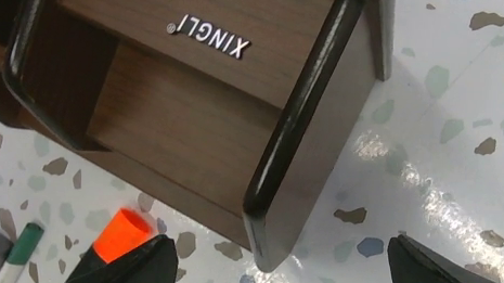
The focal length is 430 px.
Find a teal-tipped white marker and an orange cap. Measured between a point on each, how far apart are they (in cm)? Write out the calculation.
Teal-tipped white marker: at (22, 251), depth ≈ 29.9 cm
Orange cap: at (128, 230), depth ≈ 27.4 cm
Gap in the image plane ≈ 8.7 cm
Depth gap = 29.9 - 27.4 = 2.5 cm
Straight-line distance = √(gap in the image plane² + depth gap²) = √(8.7² + 2.5²) = 9.1 cm
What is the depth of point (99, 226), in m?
0.294
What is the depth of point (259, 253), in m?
0.174
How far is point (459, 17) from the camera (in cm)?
24.1
